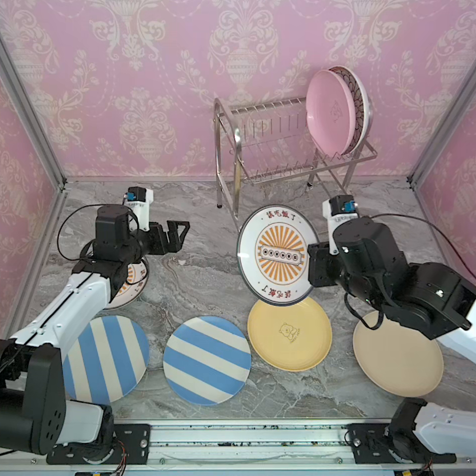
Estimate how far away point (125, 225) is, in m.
0.695
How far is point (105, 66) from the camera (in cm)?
96.7
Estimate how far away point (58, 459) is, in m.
0.740
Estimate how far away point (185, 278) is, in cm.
100.3
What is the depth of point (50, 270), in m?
1.029
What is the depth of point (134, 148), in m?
1.179
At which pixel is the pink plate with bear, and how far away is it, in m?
(323, 100), 0.905 m
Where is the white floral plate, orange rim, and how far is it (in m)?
(362, 99), 0.768 m
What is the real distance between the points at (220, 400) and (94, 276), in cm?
41.1
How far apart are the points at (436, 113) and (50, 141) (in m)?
1.160
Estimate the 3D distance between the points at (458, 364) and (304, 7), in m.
0.896
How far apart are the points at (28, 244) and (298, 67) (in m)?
0.913
